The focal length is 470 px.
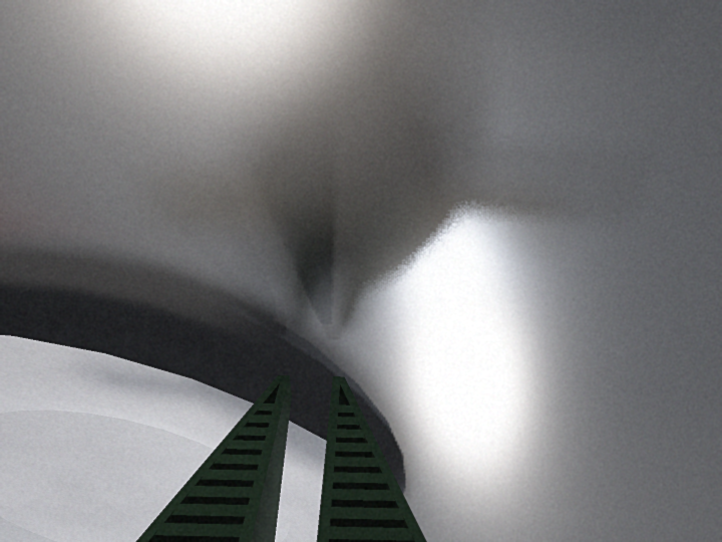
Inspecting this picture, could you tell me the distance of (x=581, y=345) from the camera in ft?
0.35

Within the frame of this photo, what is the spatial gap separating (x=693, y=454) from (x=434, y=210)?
112 millimetres

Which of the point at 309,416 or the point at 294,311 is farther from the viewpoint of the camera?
the point at 309,416

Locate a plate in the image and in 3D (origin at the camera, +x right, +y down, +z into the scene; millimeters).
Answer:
(119, 446), at (-72, 53, 143)

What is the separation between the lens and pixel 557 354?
0.11 m

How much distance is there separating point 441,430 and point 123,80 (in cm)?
11.3

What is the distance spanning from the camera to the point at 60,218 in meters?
0.09

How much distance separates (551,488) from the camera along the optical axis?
151 mm

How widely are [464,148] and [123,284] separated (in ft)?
0.25

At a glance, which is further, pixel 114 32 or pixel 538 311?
pixel 538 311

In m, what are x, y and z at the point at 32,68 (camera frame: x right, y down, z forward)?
(-0.052, -0.032, 0.075)

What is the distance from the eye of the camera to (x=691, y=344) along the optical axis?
106 millimetres

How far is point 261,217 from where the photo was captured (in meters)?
0.09

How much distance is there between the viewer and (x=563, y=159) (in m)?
0.08

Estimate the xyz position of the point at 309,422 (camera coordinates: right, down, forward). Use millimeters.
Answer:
(-15, 43, 135)

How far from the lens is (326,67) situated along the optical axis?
0.237 feet

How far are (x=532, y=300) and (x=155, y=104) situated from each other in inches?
3.17

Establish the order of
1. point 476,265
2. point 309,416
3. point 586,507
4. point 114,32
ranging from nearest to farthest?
point 114,32 → point 476,265 → point 309,416 → point 586,507
